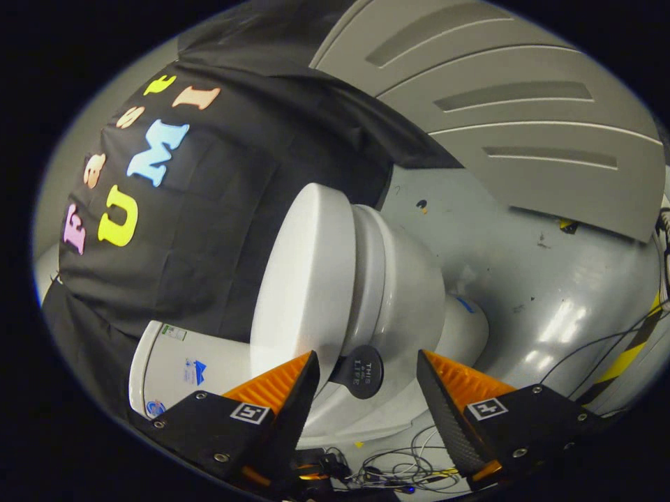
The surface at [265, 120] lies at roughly 0.831 metres from the camera.
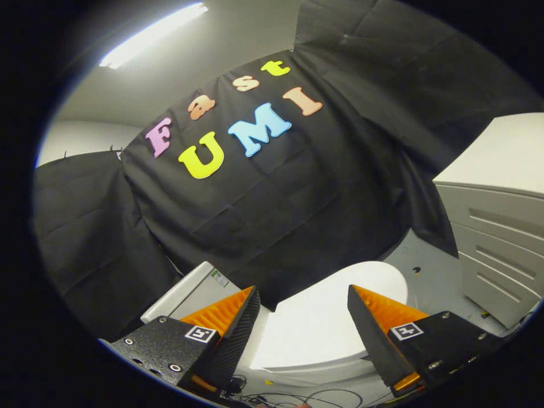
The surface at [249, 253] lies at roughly 1.070 metres from the camera.
